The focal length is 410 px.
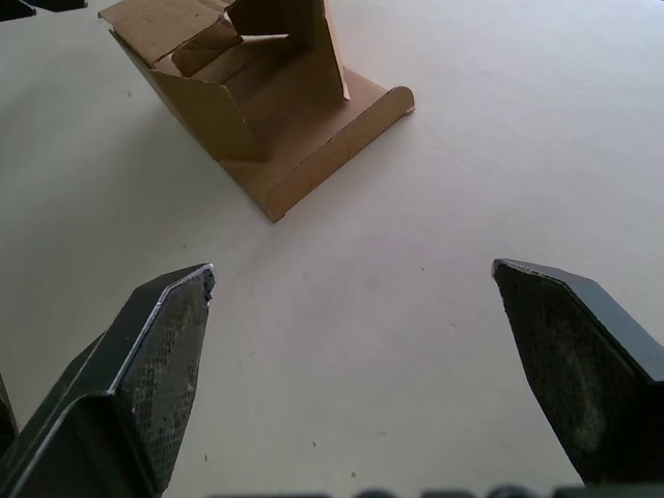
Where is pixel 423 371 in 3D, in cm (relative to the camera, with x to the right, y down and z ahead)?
(3.1, 4.1, 13.9)

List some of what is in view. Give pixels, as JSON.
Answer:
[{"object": "box", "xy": [255, 98]}]

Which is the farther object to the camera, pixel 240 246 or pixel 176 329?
pixel 240 246

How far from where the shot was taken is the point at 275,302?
6.88 inches

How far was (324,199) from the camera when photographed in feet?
0.655

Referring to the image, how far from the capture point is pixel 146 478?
0.208ft

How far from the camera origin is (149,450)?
0.063 m

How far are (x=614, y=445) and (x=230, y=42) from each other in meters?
0.306

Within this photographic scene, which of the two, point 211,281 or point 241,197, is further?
point 241,197

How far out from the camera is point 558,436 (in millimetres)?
75

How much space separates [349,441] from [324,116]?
162 mm

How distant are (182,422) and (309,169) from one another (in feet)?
0.479

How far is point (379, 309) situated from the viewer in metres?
0.159

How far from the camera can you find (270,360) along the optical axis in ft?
0.531

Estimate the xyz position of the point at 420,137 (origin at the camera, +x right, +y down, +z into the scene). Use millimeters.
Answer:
(43, -57, 200)

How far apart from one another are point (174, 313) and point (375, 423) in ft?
0.288

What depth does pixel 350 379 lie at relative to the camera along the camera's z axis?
0.148 meters
